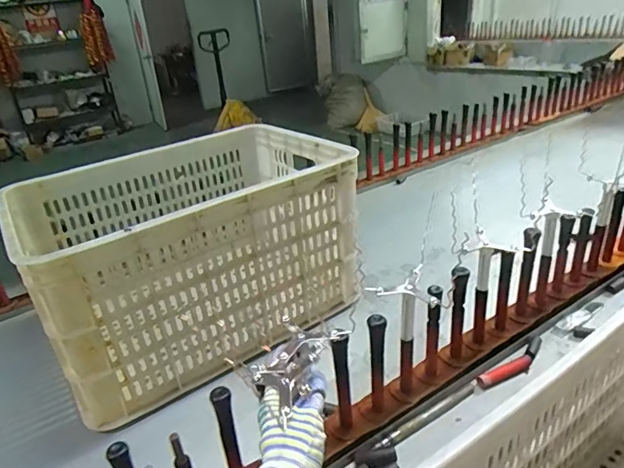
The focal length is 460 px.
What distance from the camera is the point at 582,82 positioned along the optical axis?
2.102 m

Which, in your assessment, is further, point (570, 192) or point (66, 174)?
point (570, 192)

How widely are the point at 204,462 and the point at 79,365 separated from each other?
211 millimetres

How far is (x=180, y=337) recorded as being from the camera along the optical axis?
0.664 metres

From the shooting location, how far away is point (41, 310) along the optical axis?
565 mm

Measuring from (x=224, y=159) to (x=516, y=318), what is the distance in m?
0.654

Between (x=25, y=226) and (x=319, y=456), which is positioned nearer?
(x=319, y=456)

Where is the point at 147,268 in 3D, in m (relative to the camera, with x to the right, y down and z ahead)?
(-0.224, 0.047, 0.608)

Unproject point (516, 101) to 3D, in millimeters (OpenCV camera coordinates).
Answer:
(776, -506, 1800)

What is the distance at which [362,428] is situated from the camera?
59.1 cm

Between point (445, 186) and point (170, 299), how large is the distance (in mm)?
1074

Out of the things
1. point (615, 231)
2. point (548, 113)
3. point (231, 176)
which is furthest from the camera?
point (548, 113)

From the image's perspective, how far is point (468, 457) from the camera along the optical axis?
471 millimetres

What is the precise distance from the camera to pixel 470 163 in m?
1.569

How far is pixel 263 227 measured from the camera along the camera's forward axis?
70.1 cm

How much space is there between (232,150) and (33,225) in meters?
0.424

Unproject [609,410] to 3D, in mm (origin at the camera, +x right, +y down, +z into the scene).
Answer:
(433, 259, 699)

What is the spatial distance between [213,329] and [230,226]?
6.61 inches

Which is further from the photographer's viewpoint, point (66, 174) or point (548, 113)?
point (548, 113)

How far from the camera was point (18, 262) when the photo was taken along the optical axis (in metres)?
0.516

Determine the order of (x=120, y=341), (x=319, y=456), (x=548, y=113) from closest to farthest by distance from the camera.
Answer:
(x=319, y=456), (x=120, y=341), (x=548, y=113)

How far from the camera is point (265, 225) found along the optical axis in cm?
70.2

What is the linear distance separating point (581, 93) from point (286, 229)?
1.886 m
